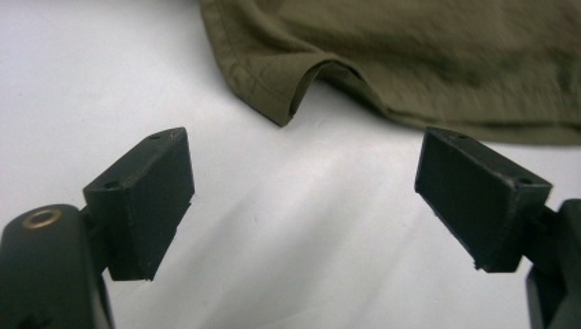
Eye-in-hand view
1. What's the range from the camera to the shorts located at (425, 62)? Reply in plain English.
From the lens, the shorts located at (425, 62) is about 0.189 metres away.
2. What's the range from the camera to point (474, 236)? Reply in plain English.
From the lens, point (474, 236) is about 0.073 metres away.
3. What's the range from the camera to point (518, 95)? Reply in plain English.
From the lens, point (518, 95) is about 0.201 metres away.
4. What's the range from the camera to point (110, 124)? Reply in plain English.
From the lens, point (110, 124) is about 0.132 metres away.
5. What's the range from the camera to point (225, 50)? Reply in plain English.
From the lens, point (225, 50) is about 0.161 metres away.
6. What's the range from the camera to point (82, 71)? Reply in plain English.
From the lens, point (82, 71) is about 0.141 metres away.
